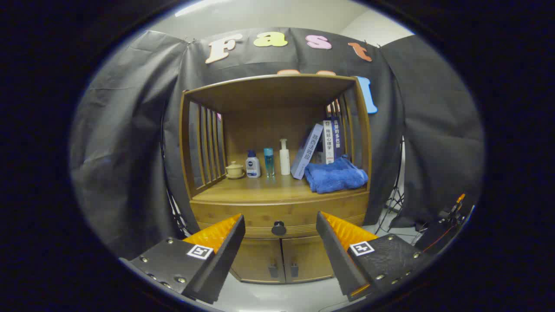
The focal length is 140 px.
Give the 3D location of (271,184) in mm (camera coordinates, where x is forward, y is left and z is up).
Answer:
(491, 31, -92)

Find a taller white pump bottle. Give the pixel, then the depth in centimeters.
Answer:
(284, 157), 63.8 centimeters

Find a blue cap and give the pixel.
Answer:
(251, 154)

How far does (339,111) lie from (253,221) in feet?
1.782

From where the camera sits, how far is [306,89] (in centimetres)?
42.2

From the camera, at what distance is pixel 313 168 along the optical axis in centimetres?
43.3

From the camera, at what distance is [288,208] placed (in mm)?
344

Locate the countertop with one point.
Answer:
(264, 187)

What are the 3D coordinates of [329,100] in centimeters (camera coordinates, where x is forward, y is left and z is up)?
(55.4, -22.1, 31.3)

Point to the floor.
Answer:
[277, 297]

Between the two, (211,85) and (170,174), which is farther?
(170,174)

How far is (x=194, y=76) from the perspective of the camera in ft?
2.012

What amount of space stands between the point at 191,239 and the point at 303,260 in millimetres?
460

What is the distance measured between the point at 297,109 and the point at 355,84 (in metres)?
0.372

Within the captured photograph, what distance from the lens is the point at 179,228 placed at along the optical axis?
2.084 feet

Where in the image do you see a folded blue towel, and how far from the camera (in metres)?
(334, 175), 0.364 metres

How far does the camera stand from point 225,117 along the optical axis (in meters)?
0.663

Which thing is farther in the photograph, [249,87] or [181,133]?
[249,87]

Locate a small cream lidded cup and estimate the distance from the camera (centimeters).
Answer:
(234,170), 60.2 centimeters

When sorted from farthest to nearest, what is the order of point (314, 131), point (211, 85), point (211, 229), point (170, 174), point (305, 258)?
point (170, 174) > point (314, 131) > point (305, 258) > point (211, 85) > point (211, 229)

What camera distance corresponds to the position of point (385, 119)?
27.10 inches

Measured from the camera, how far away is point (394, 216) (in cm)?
95.9

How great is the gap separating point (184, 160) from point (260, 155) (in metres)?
0.394
